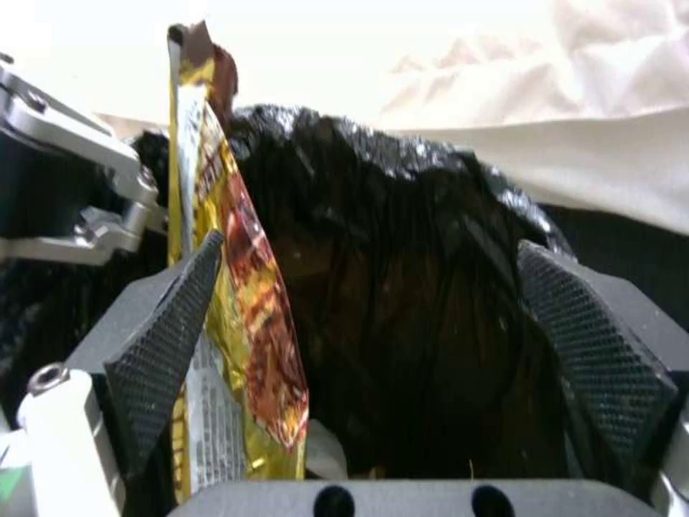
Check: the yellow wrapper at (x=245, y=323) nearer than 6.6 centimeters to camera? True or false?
false
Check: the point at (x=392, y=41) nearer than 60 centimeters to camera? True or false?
true
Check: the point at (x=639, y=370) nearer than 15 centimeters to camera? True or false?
true
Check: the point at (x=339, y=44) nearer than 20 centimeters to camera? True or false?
false
